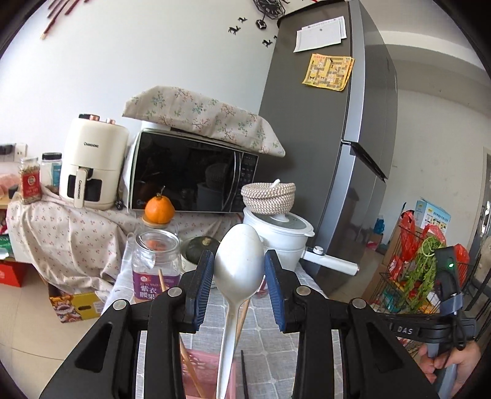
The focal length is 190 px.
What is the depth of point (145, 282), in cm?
29.9
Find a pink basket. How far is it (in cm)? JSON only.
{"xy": [205, 362], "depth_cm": 18.9}
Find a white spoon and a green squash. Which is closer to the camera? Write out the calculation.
White spoon: at (239, 259), depth: about 11.8 cm
Green squash: at (203, 243), depth: about 48.4 cm
Depths: 11.8 < 48.4
Closer: white spoon
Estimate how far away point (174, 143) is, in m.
0.537
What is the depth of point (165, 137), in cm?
51.3
